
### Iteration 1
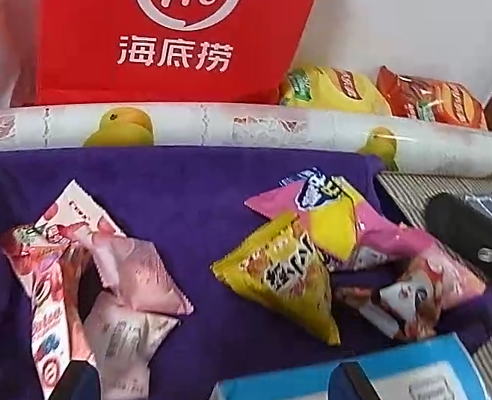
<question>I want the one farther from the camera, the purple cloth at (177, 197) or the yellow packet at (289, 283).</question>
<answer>purple cloth</answer>
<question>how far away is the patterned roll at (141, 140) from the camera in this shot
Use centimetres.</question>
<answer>34.0</answer>

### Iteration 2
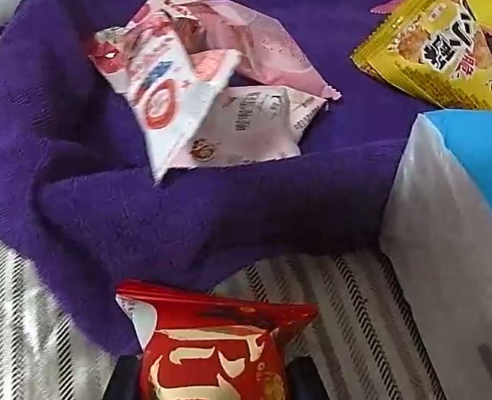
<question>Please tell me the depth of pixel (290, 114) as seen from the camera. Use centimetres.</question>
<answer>18.4</answer>
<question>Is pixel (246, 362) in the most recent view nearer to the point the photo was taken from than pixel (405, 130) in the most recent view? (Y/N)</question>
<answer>Y.</answer>
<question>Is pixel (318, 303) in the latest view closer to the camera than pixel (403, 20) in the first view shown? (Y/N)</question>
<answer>Y.</answer>
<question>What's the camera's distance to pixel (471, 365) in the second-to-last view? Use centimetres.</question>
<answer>23.3</answer>
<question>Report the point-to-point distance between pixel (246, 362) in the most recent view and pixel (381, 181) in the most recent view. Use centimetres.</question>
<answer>7.2</answer>
